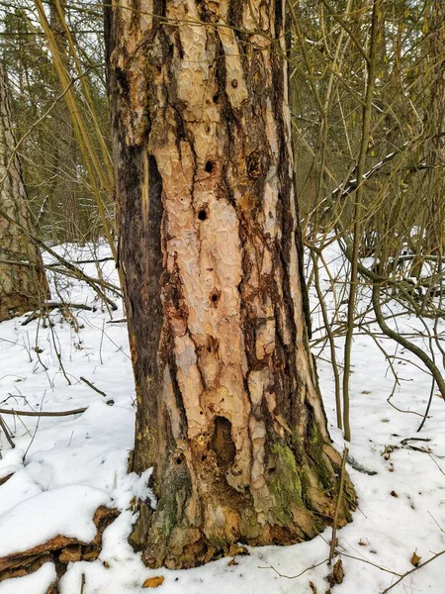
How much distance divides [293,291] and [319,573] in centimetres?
82

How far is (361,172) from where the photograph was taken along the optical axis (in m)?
1.42

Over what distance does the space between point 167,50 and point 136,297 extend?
0.70 m

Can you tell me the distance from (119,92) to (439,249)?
185cm

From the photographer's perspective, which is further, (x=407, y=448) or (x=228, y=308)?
(x=407, y=448)

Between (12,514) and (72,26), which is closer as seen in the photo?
(12,514)

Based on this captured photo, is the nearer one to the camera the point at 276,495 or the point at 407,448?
the point at 276,495

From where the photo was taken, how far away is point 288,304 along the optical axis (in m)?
1.26

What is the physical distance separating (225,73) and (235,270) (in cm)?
53

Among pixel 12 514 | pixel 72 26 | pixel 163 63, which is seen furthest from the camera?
pixel 72 26

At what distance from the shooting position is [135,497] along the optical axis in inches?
53.6

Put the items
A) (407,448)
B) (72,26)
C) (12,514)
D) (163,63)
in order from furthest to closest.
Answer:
(72,26)
(407,448)
(12,514)
(163,63)

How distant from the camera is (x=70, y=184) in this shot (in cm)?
634

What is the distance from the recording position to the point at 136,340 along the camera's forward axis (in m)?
1.32

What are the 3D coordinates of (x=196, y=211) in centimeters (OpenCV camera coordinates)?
(-7, -24, 113)

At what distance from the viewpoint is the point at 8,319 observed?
4.12m

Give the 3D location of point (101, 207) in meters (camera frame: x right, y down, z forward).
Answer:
(-0.56, -0.42, 1.88)

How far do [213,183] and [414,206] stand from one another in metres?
2.18

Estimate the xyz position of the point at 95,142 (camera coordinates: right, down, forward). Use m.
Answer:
(-1.52, -1.85, 4.83)

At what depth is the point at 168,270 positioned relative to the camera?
117cm

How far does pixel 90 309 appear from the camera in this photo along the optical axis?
176 inches

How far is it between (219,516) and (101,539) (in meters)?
0.38

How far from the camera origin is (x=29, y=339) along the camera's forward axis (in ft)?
11.7
